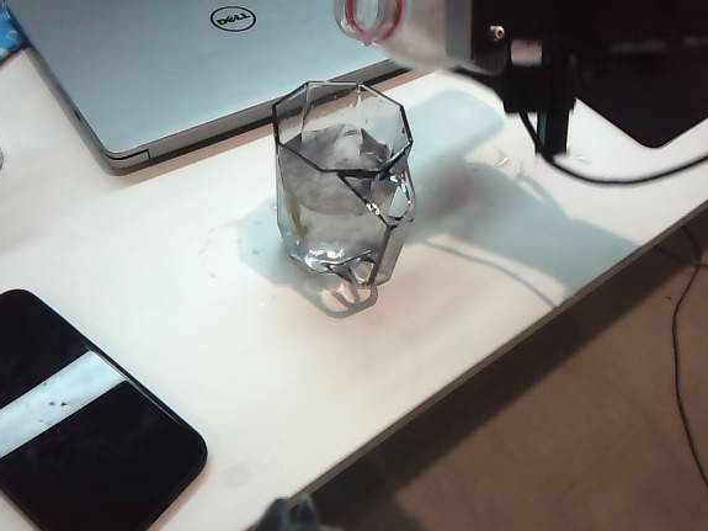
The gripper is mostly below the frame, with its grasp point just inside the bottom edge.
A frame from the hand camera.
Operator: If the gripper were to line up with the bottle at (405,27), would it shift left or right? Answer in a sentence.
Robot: Relative to the gripper, the bottle at (405,27) is on the right.
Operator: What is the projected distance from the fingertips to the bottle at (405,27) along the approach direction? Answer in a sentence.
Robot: Looking down the gripper's axis, the fingertips are behind the bottle at (405,27) by 25.4cm.
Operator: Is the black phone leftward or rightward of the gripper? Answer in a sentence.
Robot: To grasp the black phone, the jaws have to slide left.
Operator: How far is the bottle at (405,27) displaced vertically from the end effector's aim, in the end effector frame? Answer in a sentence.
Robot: Relative to where the jaws point in the wrist view, the bottle at (405,27) is 6.1cm up.
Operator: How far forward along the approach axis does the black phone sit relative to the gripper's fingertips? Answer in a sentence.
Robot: Moving straight along its axis, the tool tip reaches the level of the black phone after 15.6cm.
